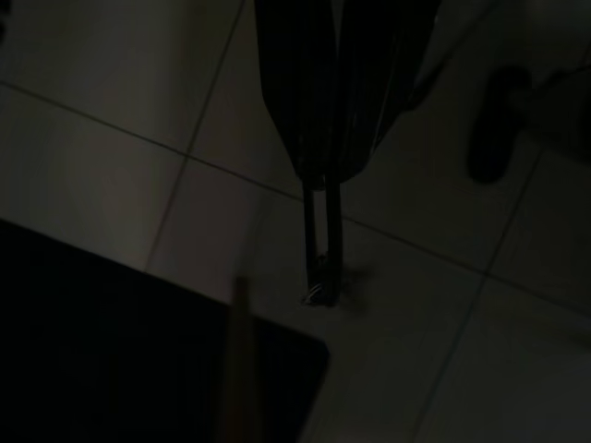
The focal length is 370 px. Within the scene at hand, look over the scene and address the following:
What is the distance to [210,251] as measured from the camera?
69.2 cm

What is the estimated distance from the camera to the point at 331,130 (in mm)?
80

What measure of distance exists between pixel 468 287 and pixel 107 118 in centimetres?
74.4

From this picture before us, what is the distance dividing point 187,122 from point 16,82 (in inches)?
12.93

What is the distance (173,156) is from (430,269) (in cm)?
52.3

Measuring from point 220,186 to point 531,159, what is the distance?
1.855 feet

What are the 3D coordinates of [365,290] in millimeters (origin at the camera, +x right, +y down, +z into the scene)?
(130, 118, 692)

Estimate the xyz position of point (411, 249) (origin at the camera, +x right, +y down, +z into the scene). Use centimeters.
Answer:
(21.4, 4.1, 68.0)

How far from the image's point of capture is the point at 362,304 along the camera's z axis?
2.282 ft

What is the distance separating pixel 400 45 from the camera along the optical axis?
66 millimetres

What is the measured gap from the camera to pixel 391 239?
2.224 feet

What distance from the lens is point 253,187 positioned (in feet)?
2.22

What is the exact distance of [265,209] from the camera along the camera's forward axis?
681 millimetres

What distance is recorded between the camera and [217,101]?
26.13 inches

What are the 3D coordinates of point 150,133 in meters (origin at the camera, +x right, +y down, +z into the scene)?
(-0.270, -0.175, 0.674)

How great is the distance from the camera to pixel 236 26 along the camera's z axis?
648 mm

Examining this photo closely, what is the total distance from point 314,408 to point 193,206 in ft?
1.52

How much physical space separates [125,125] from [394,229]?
1.752 feet
